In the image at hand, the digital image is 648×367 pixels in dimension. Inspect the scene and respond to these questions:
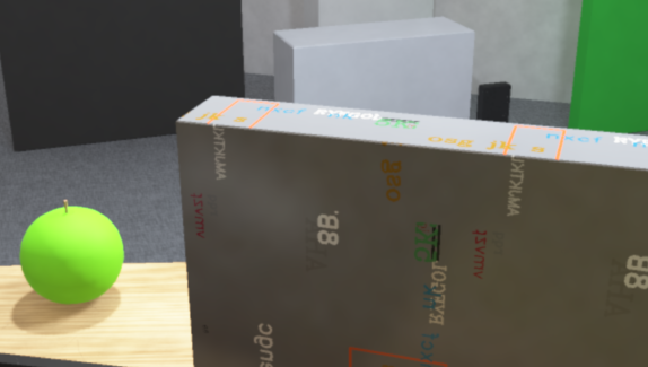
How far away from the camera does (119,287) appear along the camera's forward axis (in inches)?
29.23

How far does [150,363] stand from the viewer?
64.1cm

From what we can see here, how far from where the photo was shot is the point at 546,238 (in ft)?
1.549

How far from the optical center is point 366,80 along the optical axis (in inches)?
109.46

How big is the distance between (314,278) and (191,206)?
0.083 m

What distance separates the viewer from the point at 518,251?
47.9cm

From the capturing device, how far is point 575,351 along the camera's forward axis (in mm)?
491

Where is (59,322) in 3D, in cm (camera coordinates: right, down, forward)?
(-20.3, 10.6, 69.2)

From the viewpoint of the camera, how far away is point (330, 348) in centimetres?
53.9

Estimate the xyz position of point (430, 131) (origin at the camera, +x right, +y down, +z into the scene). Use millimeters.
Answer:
(57, -28, 495)

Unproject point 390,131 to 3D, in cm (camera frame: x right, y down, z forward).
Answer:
(3.5, -2.8, 49.5)

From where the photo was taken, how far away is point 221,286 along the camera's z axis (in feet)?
1.796

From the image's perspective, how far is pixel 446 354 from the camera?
0.516 m
